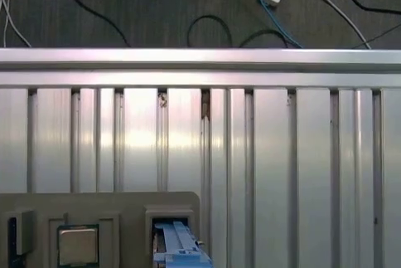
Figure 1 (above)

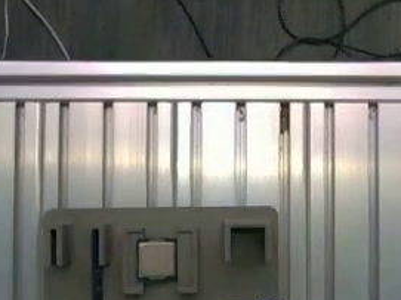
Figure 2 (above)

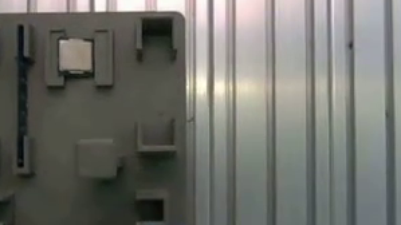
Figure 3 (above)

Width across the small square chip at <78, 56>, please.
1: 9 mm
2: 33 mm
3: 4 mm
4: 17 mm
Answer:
2: 33 mm
